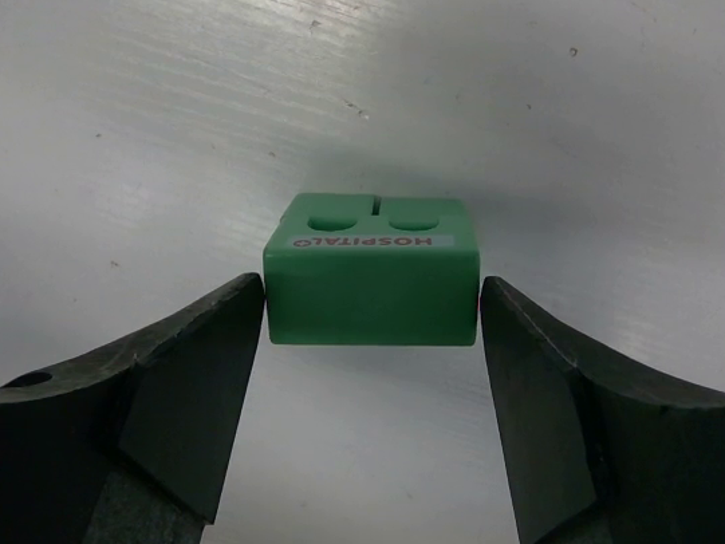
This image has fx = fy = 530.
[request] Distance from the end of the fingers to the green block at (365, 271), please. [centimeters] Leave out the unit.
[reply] 1.0
